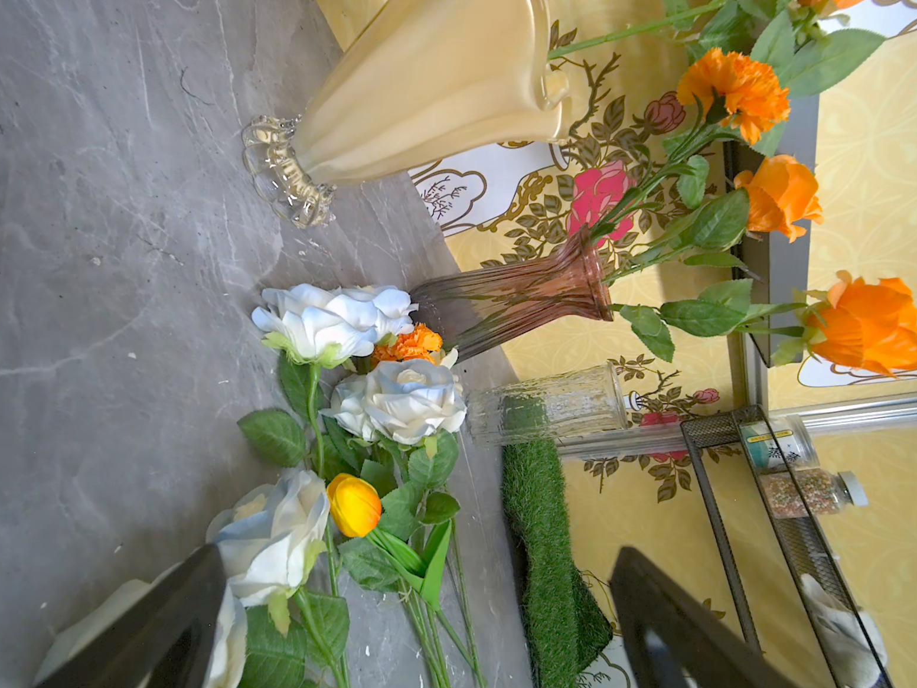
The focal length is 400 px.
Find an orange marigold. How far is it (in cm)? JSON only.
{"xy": [414, 345], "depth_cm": 37.5}
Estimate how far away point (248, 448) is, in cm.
26.3
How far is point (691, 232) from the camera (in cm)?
41.4
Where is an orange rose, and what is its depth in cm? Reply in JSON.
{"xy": [784, 185], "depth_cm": 35.3}
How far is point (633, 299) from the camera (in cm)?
69.6
